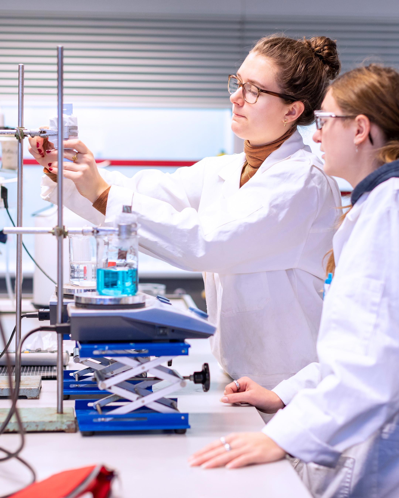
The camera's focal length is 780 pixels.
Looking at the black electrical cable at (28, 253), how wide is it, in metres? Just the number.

0.005

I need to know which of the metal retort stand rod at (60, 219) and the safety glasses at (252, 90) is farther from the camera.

safety glasses

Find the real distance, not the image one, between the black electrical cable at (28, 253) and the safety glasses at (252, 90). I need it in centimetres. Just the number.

62.1

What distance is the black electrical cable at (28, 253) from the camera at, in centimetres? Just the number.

177.6

